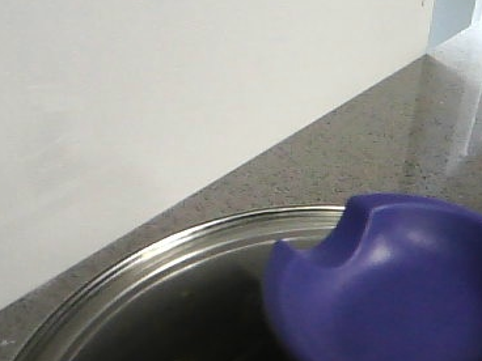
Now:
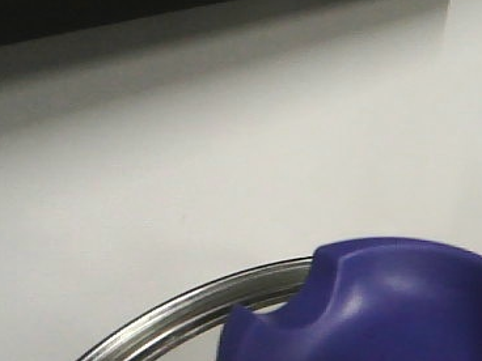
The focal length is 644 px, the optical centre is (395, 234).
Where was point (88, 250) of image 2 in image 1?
out of view
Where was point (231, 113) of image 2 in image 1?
out of view
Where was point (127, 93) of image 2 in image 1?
out of view
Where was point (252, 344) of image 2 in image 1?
on the gripper
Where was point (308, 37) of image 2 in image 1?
out of view
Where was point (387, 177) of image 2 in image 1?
[52, 17]
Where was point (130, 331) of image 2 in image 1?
moved
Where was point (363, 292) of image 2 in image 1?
moved
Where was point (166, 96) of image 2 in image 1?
out of view
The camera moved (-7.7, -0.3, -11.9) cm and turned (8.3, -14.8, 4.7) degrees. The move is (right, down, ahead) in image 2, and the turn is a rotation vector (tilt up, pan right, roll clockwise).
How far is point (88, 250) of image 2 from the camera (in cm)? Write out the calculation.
Match in image 1: out of view, so can't triangulate
Estimated depth ≈ 30.1 cm
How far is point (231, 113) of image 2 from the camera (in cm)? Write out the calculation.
Match in image 1: out of view, so can't triangulate
Estimated depth ≈ 34.6 cm
